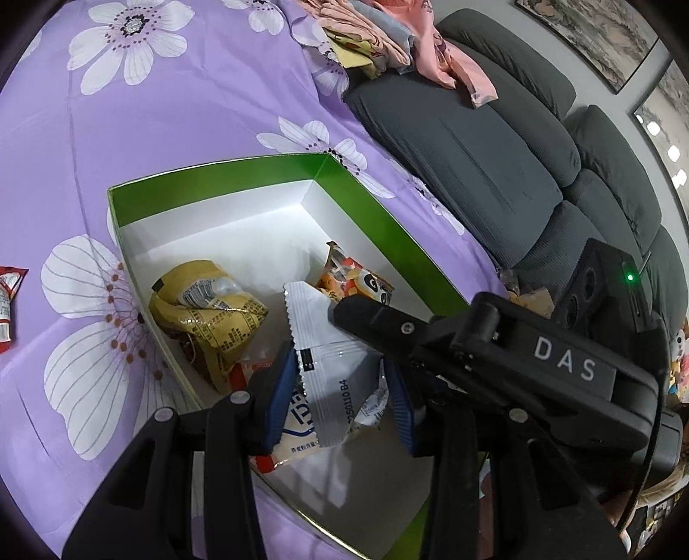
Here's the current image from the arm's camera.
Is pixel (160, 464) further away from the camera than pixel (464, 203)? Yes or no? No.
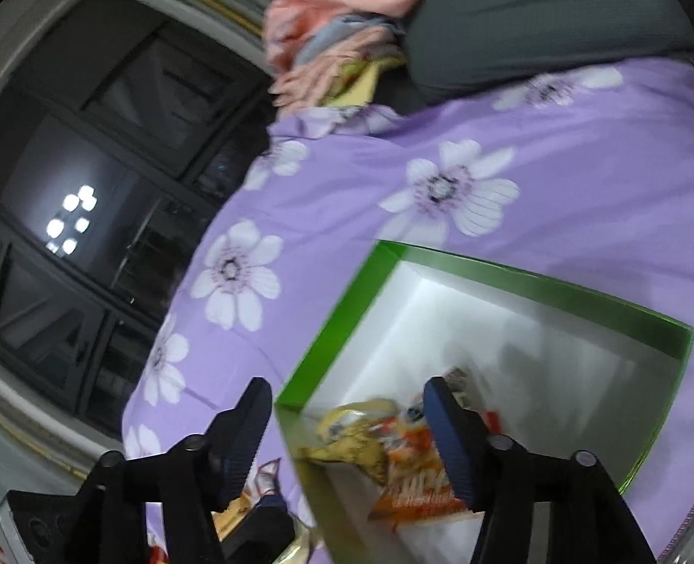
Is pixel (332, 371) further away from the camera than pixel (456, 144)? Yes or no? No.
